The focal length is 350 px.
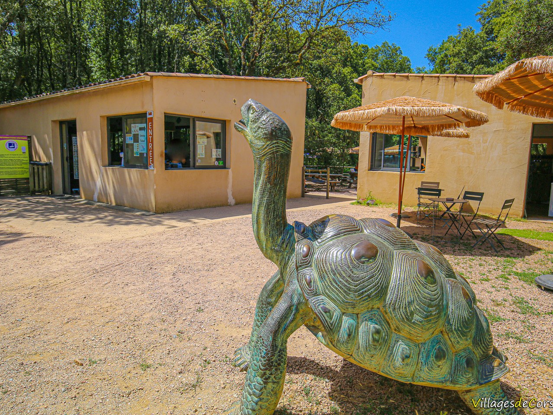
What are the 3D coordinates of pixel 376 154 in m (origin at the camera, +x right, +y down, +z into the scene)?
(3.44, -1.83, 12.04)

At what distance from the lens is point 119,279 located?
188 inches

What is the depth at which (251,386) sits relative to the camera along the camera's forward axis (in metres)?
2.16

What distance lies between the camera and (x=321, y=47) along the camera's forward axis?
63.0ft

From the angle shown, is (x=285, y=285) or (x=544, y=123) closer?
(x=285, y=285)

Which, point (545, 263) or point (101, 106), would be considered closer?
point (545, 263)

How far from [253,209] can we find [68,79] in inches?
926

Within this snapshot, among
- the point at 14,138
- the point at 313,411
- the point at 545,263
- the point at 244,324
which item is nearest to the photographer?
the point at 313,411

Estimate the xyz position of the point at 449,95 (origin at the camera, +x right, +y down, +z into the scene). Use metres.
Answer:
(5.33, -3.46, 10.85)

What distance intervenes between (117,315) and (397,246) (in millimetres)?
3053

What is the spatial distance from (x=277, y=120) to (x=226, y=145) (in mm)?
9462

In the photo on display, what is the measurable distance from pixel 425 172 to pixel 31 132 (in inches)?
580

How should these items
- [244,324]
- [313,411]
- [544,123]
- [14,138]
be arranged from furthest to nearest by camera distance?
[14,138], [544,123], [244,324], [313,411]

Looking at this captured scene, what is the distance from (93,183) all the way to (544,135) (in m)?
14.7

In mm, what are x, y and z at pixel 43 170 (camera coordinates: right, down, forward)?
(-8640, -1357, 12766)

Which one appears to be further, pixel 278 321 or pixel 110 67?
pixel 110 67

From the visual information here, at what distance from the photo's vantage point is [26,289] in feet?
14.1

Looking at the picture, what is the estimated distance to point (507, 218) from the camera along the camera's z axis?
9.96 meters

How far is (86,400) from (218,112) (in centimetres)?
930

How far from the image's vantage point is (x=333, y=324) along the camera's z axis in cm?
201

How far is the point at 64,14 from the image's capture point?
787 inches

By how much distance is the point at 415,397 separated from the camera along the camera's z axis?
263 cm

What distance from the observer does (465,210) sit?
10785 millimetres
